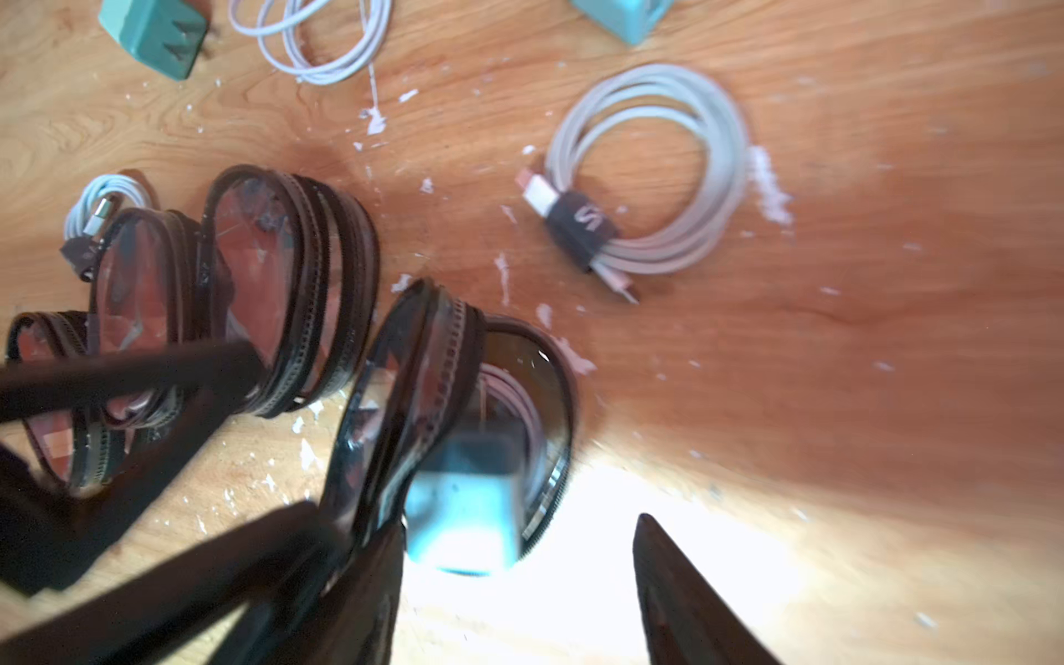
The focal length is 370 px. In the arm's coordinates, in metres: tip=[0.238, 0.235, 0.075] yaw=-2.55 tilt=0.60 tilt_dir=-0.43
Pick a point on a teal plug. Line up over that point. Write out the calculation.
Teal plug: pixel (157, 29)
Where the gripper would land: (570, 464)
Gap right in the picture ≈ -0.233 m
Gap up in the picture ≈ 0.208 m
Picture right, in the arm's axes = (cos(yaw), sin(yaw)) = (cos(-2.55), sin(-2.55)) = (-0.830, -0.558)
Picture up, in the arm's axes = (-sin(yaw), cos(yaw)) = (0.558, -0.830)
Move = gap right × picture right + gap up × picture up = -0.233 × (-0.830, -0.558) + 0.208 × (0.558, -0.830) = (0.309, -0.043) m
Goal = tip + move = (0.238, 0.235) + (0.309, -0.043) = (0.547, 0.192) m
Distance to move = √(0.309² + (-0.043)²) = 0.312 m
Lined up to begin with (within 0.02 m)? 0.312 ≥ 0.02, so no
